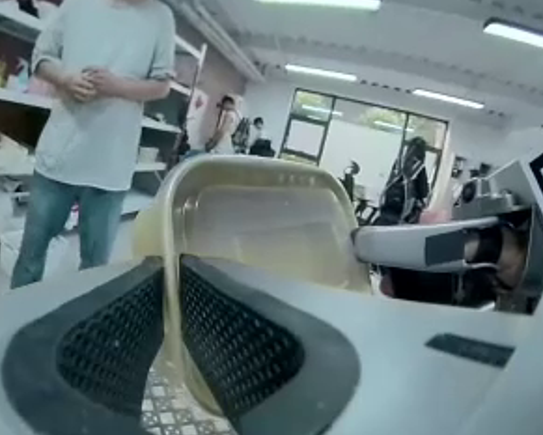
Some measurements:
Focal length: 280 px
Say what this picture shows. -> A robot gripper grasps the edge of a yellowish plastic container while a person in jeans stands nearby in a room with shelves and windows.
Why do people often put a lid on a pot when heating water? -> A lid traps heat and steam, so the water boils sooner.
Using depth, how far is pixel 36,15 from pixel 372,260 (feet)? Roughly is fine. -> 6
Camera distance of pixel 310,66 (feet)? Roughly is fine. -> 15
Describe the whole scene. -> A gripper with two dark, textured fingers holds the rim of a pale yellowish container in a bright indoor workspace. A person in a light T-shirt and jeans stands on the left in front of shelves, and part of another robot arm reaches in from the right. More people and large windows can be seen in the background.
How far is it from pixel 329,107 over to pixel 236,14 (feet)? Roughly is fine. -> 11
What's the distance to pixel 118,196 from the camera position (feet)? Roughly is fine. -> 3
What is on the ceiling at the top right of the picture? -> A long, lit light fixture
